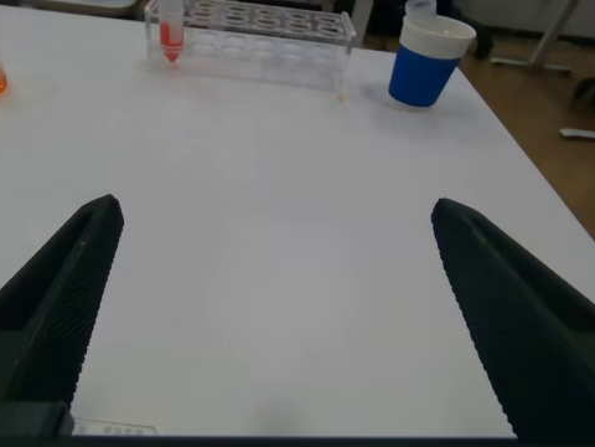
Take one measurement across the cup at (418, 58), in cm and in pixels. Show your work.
True size: about 6.3 cm
Opposite edges: (397, 54), (454, 66)
Size in the image = sqrt((454 - 397)^2 + (66 - 54)^2) = 58 px
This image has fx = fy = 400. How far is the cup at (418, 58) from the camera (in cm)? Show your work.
Distance from the camera = focal length * true size / size in the image = 400 * 6.3 / 58 = 43.4 cm
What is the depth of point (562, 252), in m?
0.335
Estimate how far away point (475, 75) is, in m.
2.531
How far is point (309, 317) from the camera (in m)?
0.268
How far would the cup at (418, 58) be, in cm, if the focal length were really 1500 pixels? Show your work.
Distance from the camera = focal length * true size / size in the image = 1500 * 6.3 / 58 = 162.9 cm
